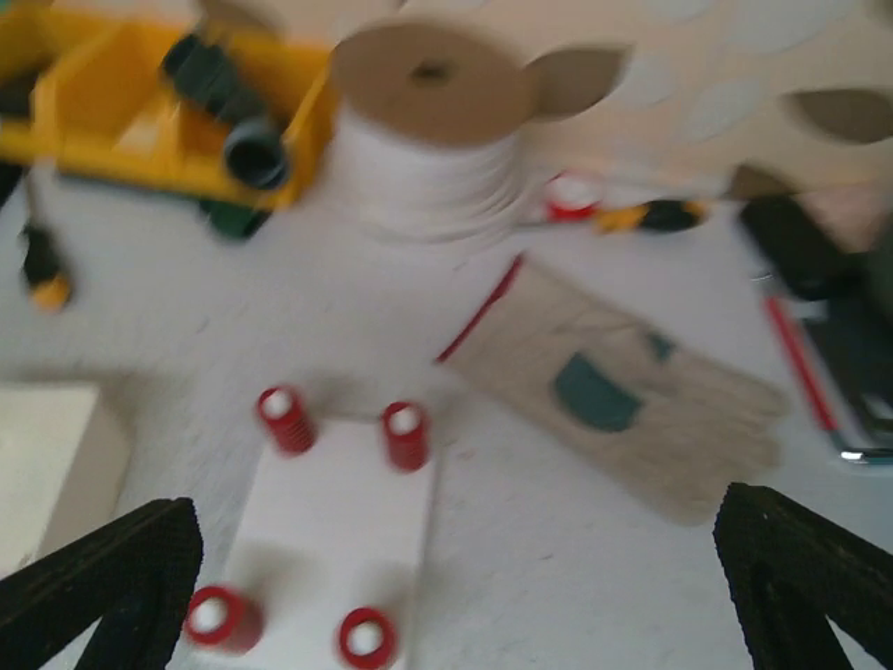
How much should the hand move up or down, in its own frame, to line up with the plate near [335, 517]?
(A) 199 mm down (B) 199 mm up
A
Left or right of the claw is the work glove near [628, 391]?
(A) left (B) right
B
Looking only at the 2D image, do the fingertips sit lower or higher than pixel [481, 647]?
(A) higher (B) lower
A
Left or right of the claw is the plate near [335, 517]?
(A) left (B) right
A
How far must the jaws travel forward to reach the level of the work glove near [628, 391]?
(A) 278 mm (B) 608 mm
A
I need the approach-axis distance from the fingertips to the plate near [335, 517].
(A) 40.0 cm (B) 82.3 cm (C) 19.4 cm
C
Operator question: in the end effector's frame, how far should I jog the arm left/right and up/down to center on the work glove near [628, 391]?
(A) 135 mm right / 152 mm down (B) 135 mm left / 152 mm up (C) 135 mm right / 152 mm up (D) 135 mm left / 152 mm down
A
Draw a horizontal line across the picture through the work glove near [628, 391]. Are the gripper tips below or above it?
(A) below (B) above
A
